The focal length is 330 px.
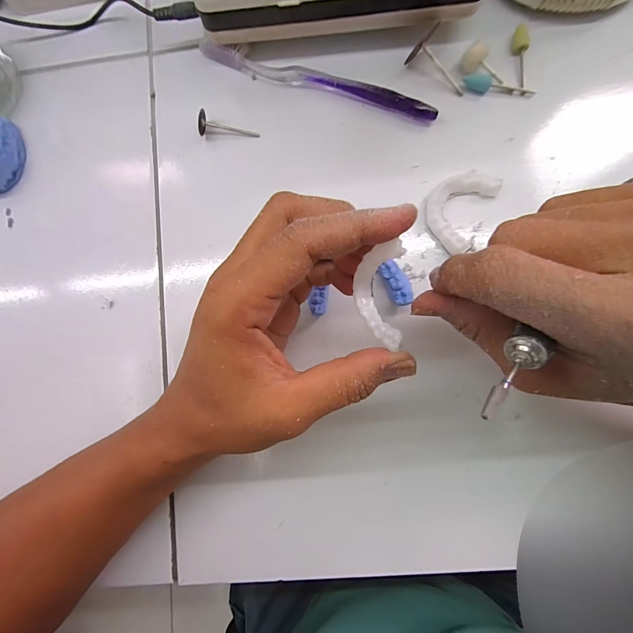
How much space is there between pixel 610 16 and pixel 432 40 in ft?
0.405

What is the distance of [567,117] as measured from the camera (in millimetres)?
229

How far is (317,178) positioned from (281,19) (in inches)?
4.10

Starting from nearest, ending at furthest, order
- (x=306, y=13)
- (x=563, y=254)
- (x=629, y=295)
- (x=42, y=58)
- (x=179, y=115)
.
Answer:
(x=629, y=295) < (x=563, y=254) < (x=306, y=13) < (x=179, y=115) < (x=42, y=58)

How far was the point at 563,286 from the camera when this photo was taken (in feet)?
0.359

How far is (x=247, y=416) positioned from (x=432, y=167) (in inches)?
8.29

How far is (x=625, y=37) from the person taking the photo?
23.3 centimetres

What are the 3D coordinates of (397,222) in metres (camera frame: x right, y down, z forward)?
(0.034, -0.040, 0.138)

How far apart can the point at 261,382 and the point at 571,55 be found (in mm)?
313

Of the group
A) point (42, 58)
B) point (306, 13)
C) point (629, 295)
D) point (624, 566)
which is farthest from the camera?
point (42, 58)

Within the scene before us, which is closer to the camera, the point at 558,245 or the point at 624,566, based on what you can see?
the point at 558,245

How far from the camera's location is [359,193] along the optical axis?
24.2cm

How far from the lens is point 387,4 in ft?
0.717

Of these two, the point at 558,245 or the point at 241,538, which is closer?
the point at 558,245

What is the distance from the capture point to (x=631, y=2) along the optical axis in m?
0.232

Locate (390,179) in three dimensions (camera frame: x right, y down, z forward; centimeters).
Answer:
(5.5, -10.1, 24.1)

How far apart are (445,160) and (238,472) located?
272 millimetres

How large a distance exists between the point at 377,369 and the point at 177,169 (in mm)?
219

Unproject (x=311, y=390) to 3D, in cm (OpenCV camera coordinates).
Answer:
(-0.2, 3.4, 15.0)

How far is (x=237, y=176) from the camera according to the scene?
25.0cm

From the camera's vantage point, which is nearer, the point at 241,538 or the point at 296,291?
the point at 296,291

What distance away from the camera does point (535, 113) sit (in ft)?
0.764

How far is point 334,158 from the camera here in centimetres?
24.7
